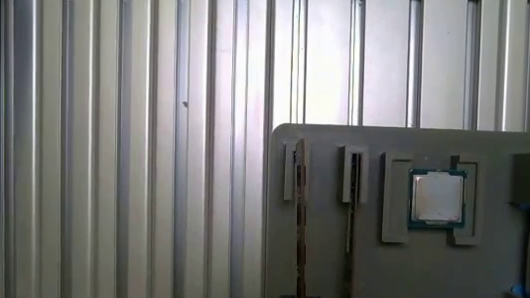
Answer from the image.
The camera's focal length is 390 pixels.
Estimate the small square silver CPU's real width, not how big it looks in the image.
3.3 centimeters

